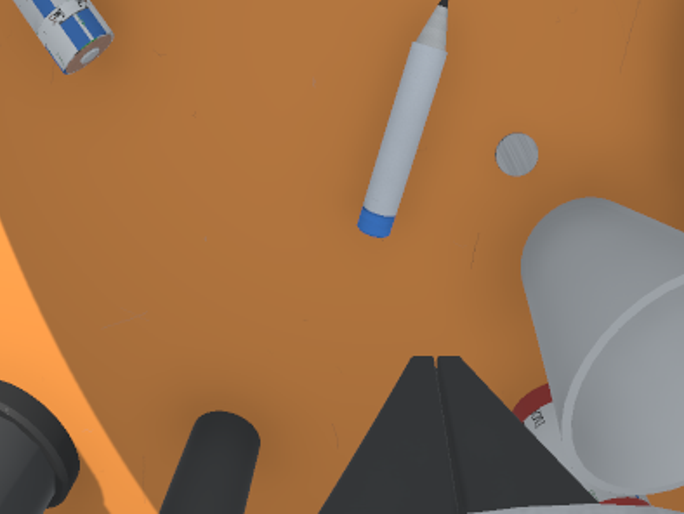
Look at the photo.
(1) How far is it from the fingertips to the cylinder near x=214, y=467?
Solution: The gap between the jaw tips and the cylinder near x=214, y=467 is about 16.9 centimeters.
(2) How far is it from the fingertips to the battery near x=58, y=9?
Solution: The gap between the jaw tips and the battery near x=58, y=9 is about 18.9 centimeters.
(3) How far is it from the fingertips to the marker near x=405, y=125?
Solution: The gap between the jaw tips and the marker near x=405, y=125 is about 12.2 centimeters.
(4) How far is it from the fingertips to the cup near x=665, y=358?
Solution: The gap between the jaw tips and the cup near x=665, y=358 is about 14.6 centimeters.
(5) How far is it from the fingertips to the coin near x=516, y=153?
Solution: The gap between the jaw tips and the coin near x=516, y=153 is about 14.0 centimeters.
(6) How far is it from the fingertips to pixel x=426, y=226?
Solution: The gap between the jaw tips and pixel x=426, y=226 is about 13.4 centimeters.
